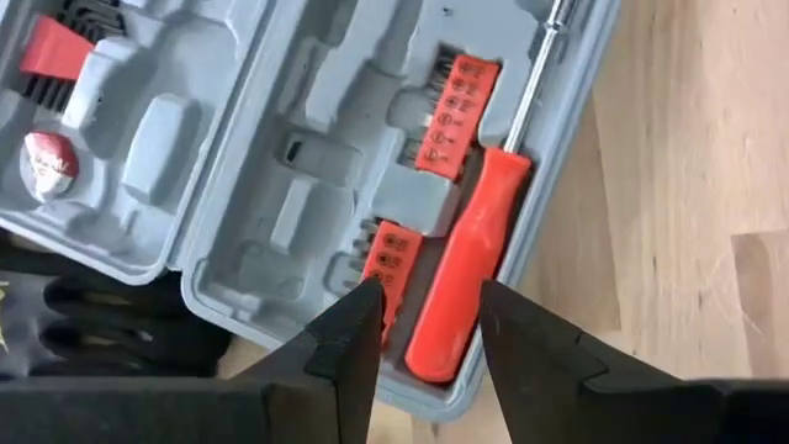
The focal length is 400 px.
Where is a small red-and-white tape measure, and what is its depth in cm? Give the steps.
Position in the image: (49, 163)
Endpoints: (45, 133), (60, 194)
Size in the image = √((60 - 45)² + (194 - 133)²) = 63 px
Actual size ≈ 3.0 cm
Distance = focal length · actual size / size in the image = 400 · 3.0 / 63 = 19.0 cm
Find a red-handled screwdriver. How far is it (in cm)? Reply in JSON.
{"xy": [459, 290], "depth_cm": 14.5}
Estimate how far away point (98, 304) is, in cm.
18.1
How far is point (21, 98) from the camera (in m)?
0.19
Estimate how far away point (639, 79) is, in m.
0.16
